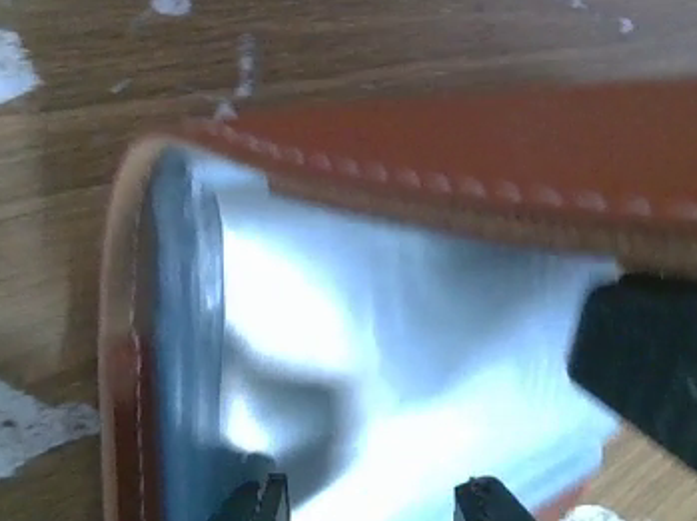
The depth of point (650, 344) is 9.1 cm.
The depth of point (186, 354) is 9.5 cm.
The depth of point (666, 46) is 16.5 cm.
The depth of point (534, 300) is 13.9 cm.
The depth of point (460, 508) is 8.6 cm.
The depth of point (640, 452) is 18.7 cm.
